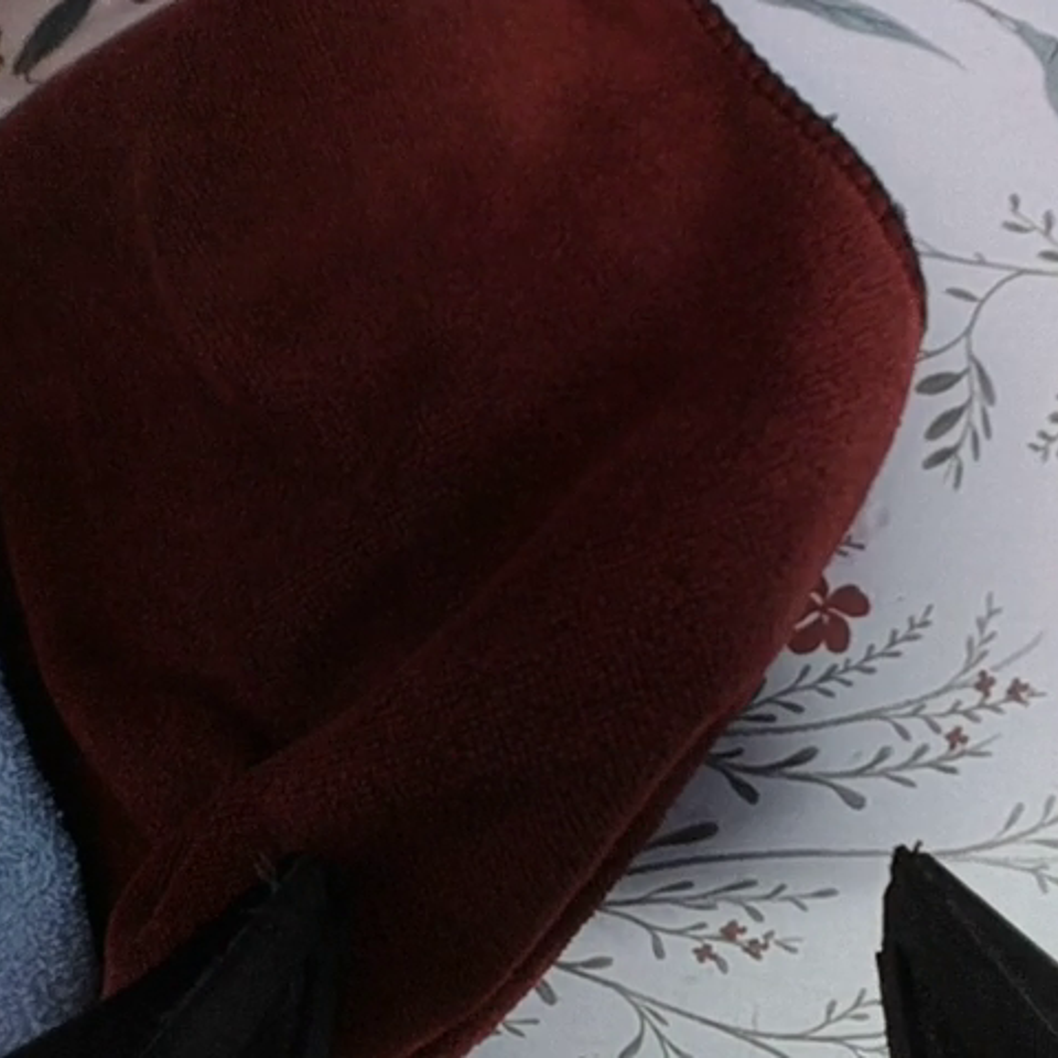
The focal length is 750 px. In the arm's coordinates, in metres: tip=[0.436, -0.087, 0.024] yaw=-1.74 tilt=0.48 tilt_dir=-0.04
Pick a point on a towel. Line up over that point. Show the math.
Towel: pixel (406, 380)
Spot straight below the gripper: (612, 857)
Gap right in the picture ≈ -0.030 m
Gap up in the picture ≈ 0.073 m
Picture right, in the arm's axes = (cos(yaw), sin(yaw)) = (cos(-1.74), sin(-1.74)) = (-0.168, -0.986)
Picture up, in the arm's axes = (-sin(yaw), cos(yaw)) = (0.986, -0.168)
Move = gap right * picture right + gap up * picture up = -0.030 * (-0.168, -0.986) + 0.073 * (0.986, -0.168) = (0.077, 0.017) m
Target = tip + move = (0.436, -0.087) + (0.077, 0.017) = (0.513, -0.070) m
Distance to move = sqrt(0.077^2 + 0.017^2) = 0.079 m
Lined up before moving (within 0.02 m)? 0.079 >= 0.02, so no
